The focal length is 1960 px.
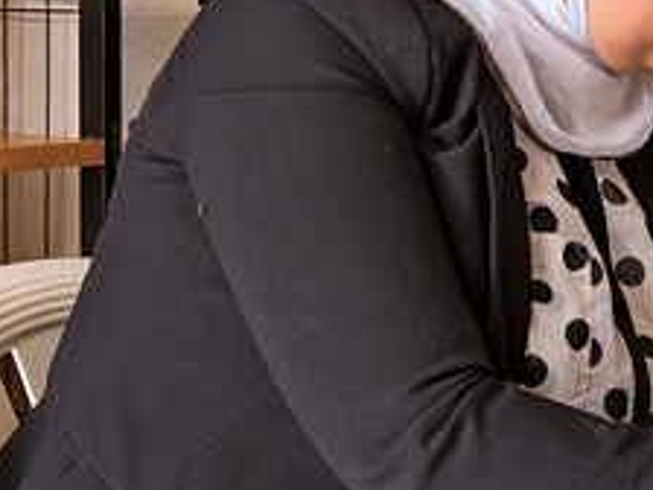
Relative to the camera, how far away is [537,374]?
124 cm

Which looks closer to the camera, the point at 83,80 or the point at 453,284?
the point at 453,284

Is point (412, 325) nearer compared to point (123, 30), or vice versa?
point (412, 325)

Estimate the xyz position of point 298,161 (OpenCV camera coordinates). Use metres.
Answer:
(-0.02, -0.05, 1.14)

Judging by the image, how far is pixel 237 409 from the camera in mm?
1232

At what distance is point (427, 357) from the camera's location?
112 centimetres

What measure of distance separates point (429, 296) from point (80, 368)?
0.28 metres

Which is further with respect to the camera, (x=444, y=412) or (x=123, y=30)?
(x=123, y=30)

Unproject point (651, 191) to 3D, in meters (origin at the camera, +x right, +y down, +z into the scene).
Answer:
(0.23, -0.04, 1.41)

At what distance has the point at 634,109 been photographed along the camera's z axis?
136 centimetres

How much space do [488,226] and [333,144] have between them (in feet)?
0.43

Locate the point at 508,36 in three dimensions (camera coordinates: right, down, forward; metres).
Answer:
(0.12, -0.13, 1.26)

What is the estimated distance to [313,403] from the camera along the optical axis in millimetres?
1141

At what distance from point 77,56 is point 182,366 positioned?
0.76 meters

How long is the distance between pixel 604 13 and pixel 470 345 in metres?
0.28

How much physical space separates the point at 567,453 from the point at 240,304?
215mm

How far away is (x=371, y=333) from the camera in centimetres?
112

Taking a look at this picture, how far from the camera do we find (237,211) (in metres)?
1.16

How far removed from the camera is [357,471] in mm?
1134

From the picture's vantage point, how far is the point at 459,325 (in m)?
1.13

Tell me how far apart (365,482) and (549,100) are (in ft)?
0.99
